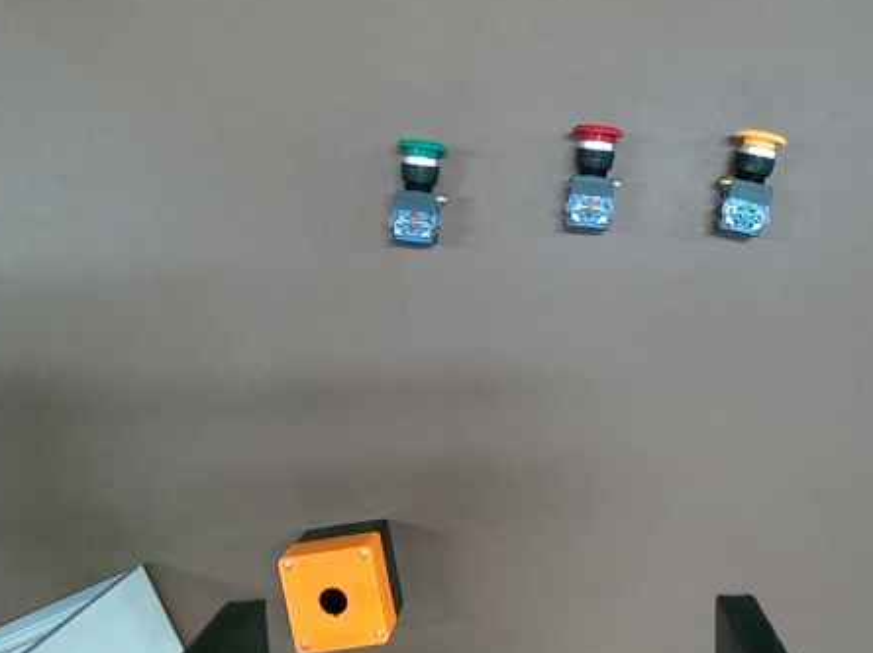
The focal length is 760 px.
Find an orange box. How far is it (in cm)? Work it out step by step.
Location: (338, 575)
Opposite edges: (284, 598), (396, 578)
Span in the image = sqrt((396 - 284)^2 + (598 - 578)^2) = 114 px
Physical span ≈ 8.5 cm
Distance from the camera = focal length * physical span / span in the image = 760 * 8.5 / 114 = 56.7 cm
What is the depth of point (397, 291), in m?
0.61
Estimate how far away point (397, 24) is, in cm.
59.0
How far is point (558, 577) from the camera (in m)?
0.64
